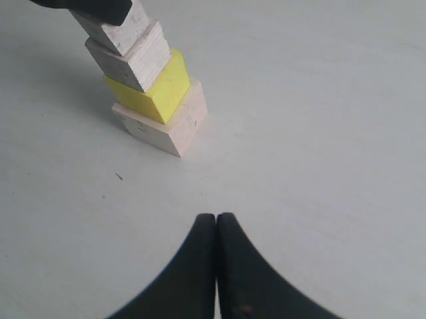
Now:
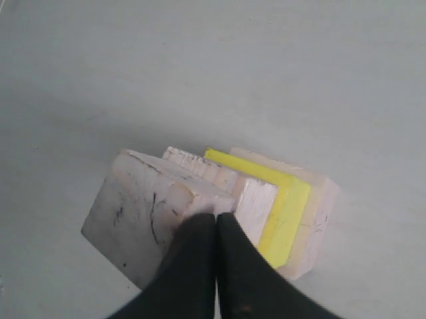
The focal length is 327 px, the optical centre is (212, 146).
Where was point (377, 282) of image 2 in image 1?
[220, 165]
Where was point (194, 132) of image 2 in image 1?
hidden
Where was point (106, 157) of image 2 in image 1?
[30, 79]
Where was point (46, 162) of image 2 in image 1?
out of view
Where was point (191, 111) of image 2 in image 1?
hidden
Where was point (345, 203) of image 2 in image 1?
[210, 120]
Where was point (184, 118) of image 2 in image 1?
hidden
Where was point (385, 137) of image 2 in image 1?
[239, 86]
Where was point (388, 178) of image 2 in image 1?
[237, 108]
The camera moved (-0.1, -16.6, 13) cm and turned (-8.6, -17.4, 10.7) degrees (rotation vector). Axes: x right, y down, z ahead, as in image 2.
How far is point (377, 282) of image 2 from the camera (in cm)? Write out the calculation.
Same point in image 1: (220, 165)
Lens distortion: small
With the camera's turn undone = (220, 165) rotated by (8.6, 17.4, -10.7) degrees = (322, 104)
Shift in y = 104 - 282 = -178 px
Pixels from centre = 104 - 146 = -42 px
Depth = (focal length * move down - pixels from centre * move ahead) / shift = (327 * (-16.6) - (-42) * 13) / (-178) = (-5428.2 - (-546)) / (-178) = -4882.2 / (-178) = 27.4 cm
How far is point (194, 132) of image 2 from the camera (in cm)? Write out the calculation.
Same point in image 1: hidden, so can't triangulate
Estimated depth ≈ 39.0 cm
